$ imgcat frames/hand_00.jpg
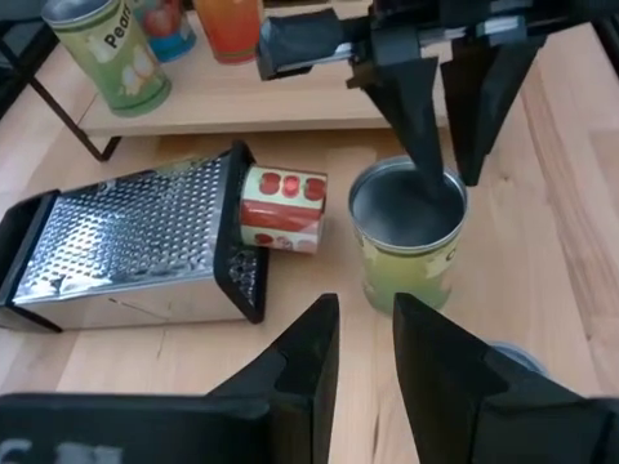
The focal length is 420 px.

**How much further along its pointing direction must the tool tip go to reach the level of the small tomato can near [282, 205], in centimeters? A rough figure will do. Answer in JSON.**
{"result_cm": 19}

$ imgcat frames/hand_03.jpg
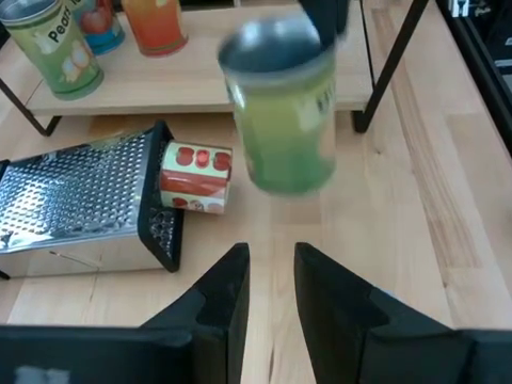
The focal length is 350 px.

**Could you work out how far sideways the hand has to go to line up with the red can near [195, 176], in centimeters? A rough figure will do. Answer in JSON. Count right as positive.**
{"right_cm": -5}

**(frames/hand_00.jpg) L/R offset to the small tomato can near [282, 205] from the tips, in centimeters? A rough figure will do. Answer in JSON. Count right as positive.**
{"right_cm": -4}

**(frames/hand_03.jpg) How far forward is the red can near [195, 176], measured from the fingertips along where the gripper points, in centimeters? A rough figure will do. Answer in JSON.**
{"result_cm": 19}

